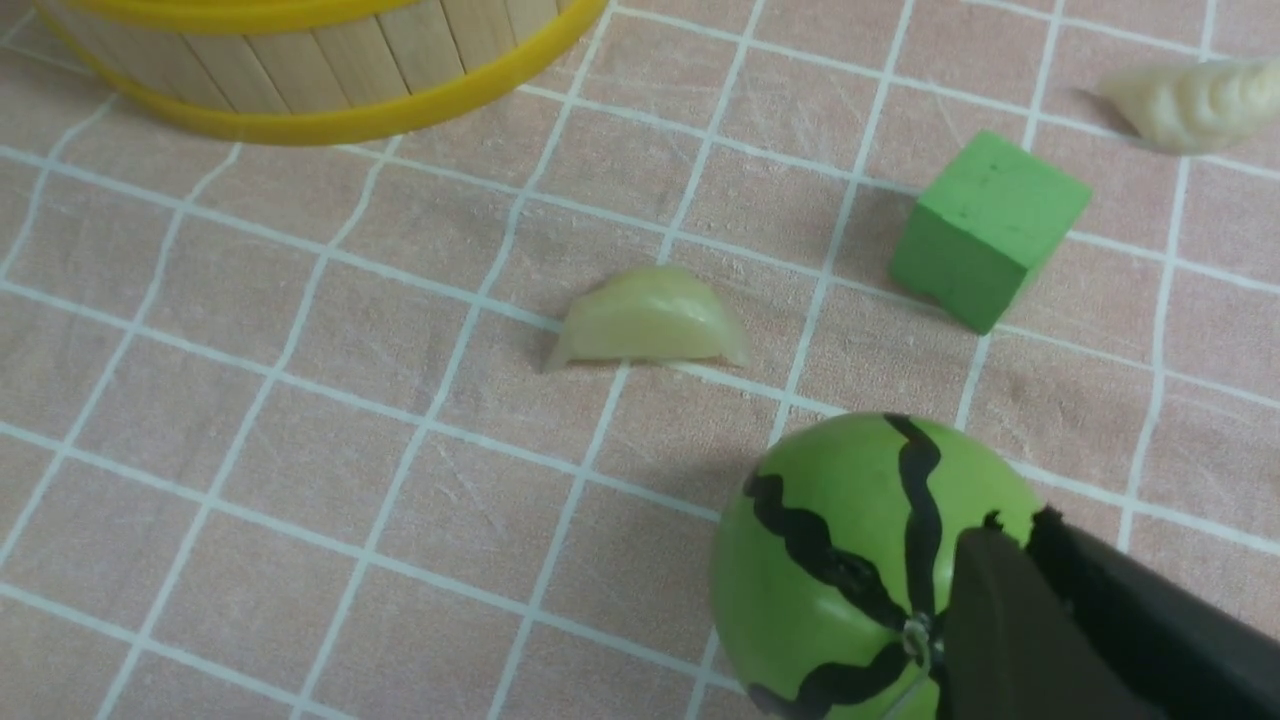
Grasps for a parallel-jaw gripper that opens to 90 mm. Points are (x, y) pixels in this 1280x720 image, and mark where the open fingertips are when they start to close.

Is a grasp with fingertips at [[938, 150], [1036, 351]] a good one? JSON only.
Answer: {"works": true}

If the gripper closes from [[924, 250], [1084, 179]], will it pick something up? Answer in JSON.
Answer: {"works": false, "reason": "finger_hits_object"}

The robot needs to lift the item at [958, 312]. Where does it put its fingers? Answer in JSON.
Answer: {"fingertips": [[890, 195], [1062, 303]]}

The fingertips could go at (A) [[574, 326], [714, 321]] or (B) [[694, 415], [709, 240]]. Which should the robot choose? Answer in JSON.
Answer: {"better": "B", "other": "too_narrow"}

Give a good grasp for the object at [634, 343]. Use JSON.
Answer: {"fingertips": [[648, 397], [650, 251]]}

